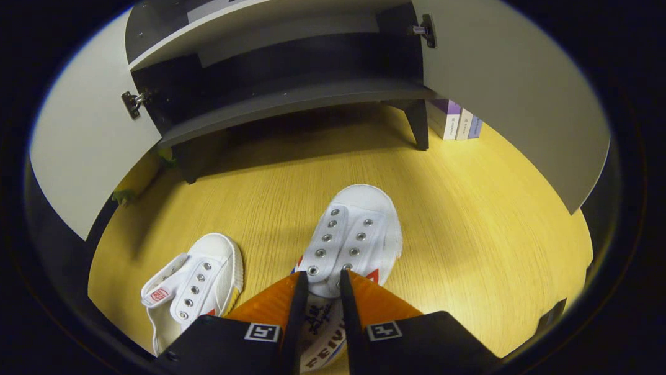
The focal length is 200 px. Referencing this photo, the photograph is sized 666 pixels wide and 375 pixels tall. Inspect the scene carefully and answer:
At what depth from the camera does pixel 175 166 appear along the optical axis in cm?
37.1

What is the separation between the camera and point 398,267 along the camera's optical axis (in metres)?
0.182

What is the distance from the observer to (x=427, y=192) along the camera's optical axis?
0.811 ft

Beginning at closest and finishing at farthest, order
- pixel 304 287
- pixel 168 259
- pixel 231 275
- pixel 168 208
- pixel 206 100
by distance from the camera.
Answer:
pixel 304 287 < pixel 231 275 < pixel 168 259 < pixel 168 208 < pixel 206 100

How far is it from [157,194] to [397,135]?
0.538 m

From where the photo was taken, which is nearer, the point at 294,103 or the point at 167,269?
the point at 167,269

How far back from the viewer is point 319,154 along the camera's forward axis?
334 mm

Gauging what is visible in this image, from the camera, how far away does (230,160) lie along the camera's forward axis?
36.3 cm

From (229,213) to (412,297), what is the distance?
0.872 feet

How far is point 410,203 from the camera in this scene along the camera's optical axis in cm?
23.8

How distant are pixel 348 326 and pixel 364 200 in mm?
138

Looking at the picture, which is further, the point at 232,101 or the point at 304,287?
the point at 232,101

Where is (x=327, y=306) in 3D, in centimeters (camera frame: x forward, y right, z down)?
(12.5, -0.2, 10.1)

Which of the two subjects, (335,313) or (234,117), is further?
(234,117)

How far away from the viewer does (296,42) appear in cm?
36.4

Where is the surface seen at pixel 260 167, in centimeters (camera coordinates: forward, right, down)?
(33.2, -12.8, -4.0)

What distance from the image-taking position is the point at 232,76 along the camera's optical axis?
408 mm

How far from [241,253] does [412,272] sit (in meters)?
0.197

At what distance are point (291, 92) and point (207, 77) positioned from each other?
14.16 inches

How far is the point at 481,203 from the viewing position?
218mm

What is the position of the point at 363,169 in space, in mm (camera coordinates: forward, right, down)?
(295, 46, -31)

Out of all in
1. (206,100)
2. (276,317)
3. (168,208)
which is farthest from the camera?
(206,100)

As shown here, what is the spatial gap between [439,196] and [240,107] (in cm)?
32.1
